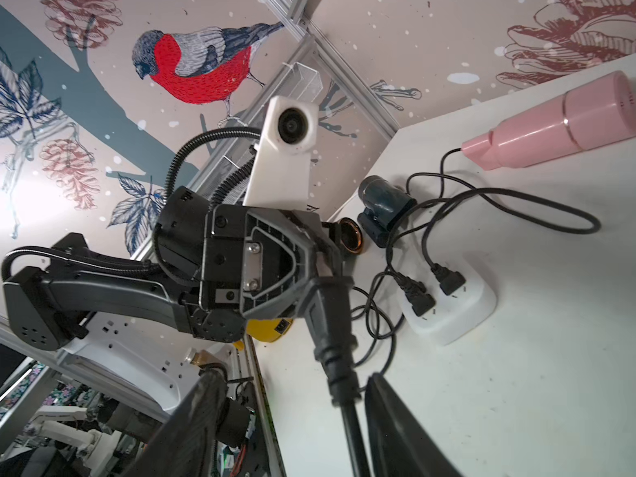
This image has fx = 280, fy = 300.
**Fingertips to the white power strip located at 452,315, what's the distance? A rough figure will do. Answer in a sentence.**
The distance from the fingertips to the white power strip located at 452,315 is 11 inches.

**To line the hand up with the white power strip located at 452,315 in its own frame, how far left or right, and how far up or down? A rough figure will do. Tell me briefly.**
You'd move 7 inches right and 5 inches down.

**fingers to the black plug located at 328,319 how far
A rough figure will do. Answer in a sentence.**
Measured from the fingertips, the black plug located at 328,319 is 1 inch away.

